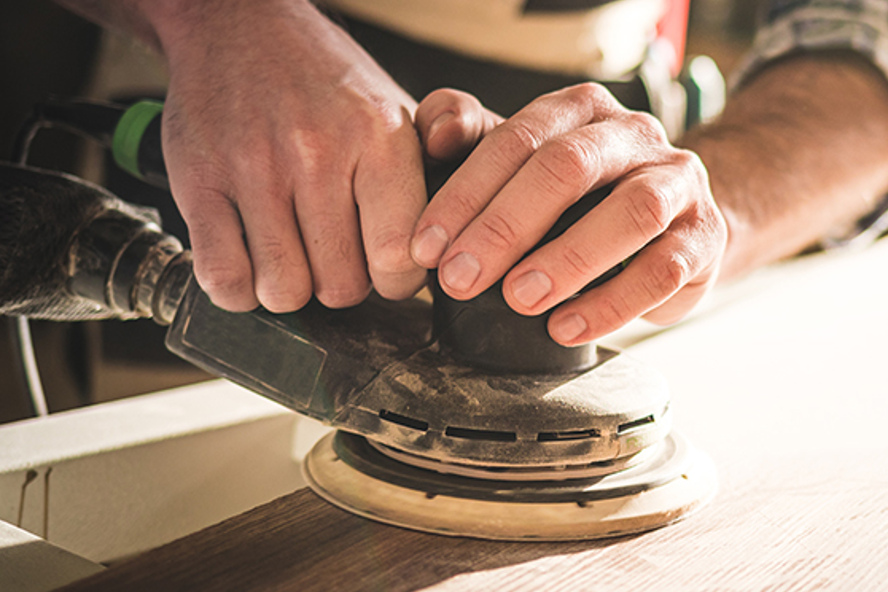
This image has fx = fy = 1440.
From where the picture was taken, the orbital sander is about 54.1 centimeters away.
Going straight from the orbital sander @ (x=336, y=366) to the sanding disc @ (x=511, y=497) covers 8.2 centimeters.
The depth at the sanding disc is 53.0 centimeters.
The vector from the spot at (x=397, y=223) to the spot at (x=379, y=487) has a length of 10.2 centimeters.
Looking through the camera, the spot at (x=228, y=147) is about 53.3 centimeters away.
The spot at (x=379, y=487) appears at a camera distance of 54.0 centimeters.
Measured in 3D, the distance from the spot at (x=518, y=315) to the spot at (x=228, y=147) is 12.4 centimeters.
